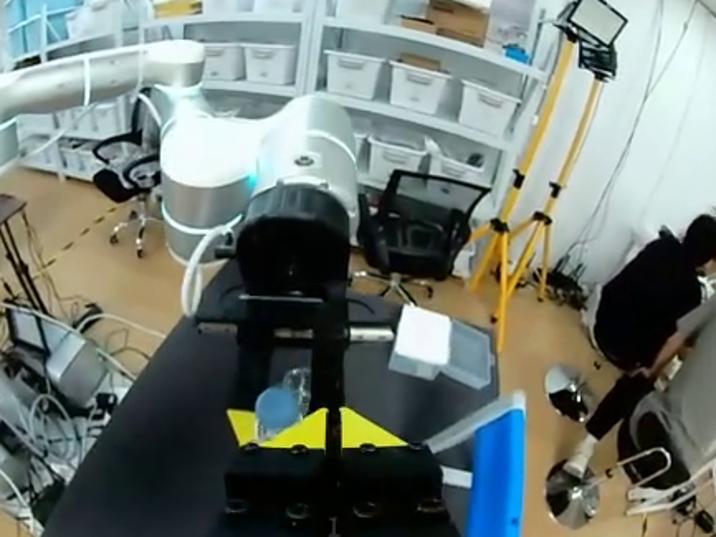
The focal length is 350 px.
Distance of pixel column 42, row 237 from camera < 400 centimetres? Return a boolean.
True
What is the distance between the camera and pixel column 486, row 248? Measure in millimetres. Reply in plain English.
In this image, the depth of pixel column 486, row 248 is roughly 1897 millimetres.
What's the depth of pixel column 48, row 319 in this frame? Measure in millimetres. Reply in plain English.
Seen from the camera, pixel column 48, row 319 lies at a depth of 922 millimetres.
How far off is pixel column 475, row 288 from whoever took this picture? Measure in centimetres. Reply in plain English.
Looking through the camera, pixel column 475, row 288 is about 218.8 centimetres away.
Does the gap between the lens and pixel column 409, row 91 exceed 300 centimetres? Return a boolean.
False
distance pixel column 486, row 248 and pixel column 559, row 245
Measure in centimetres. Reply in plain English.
Pixel column 486, row 248 and pixel column 559, row 245 are 87.9 centimetres apart.
